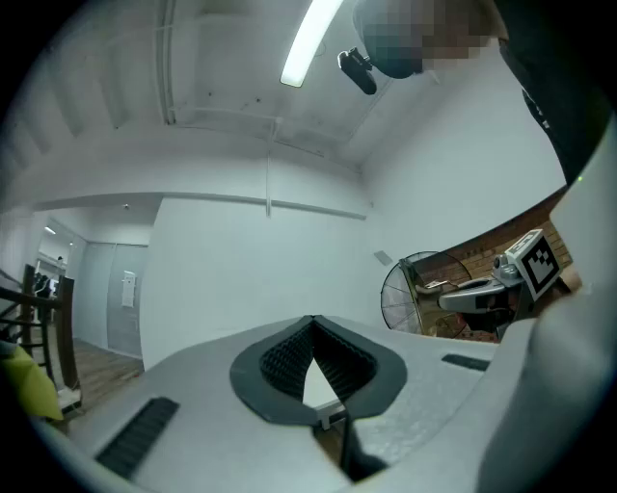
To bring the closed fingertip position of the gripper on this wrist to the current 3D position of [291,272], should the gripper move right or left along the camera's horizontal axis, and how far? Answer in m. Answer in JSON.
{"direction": "left", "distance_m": 0.164}

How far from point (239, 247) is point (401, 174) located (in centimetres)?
203.5

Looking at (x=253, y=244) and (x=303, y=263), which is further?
(x=303, y=263)

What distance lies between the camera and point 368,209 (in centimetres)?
192.1

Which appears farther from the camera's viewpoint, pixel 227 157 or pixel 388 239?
pixel 388 239

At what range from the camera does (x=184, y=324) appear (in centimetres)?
77.0

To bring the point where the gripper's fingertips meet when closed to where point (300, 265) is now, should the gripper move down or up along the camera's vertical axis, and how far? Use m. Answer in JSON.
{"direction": "down", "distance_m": 0.123}

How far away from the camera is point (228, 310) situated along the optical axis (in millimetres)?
935

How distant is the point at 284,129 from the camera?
163.2 centimetres

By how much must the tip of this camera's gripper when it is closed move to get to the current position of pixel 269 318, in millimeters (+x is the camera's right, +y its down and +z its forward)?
(-317, 506, 917)

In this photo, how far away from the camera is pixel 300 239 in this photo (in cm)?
138.7

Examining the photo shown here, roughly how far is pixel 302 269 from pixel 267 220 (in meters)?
0.563

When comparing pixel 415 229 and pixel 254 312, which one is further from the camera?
pixel 415 229

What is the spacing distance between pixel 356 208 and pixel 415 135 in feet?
4.262

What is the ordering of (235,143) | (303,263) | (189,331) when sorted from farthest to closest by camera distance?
1. (235,143)
2. (303,263)
3. (189,331)

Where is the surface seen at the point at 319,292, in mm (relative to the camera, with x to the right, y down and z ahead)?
(87, 418, 1260)

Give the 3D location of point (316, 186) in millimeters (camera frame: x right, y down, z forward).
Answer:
(83, -720, 1685)

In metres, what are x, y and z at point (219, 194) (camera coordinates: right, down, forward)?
(-0.833, -0.468, 1.175)

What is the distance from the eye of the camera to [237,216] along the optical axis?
123.0cm

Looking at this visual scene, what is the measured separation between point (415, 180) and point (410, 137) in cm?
67.8

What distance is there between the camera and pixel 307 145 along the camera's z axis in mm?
1883

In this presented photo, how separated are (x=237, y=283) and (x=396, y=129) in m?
2.763

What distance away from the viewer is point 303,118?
156.3 cm

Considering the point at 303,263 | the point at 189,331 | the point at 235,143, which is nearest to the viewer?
the point at 189,331

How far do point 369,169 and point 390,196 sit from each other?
2.190 ft

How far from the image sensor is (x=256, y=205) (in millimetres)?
1343

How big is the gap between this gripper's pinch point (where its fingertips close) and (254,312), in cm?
108.7
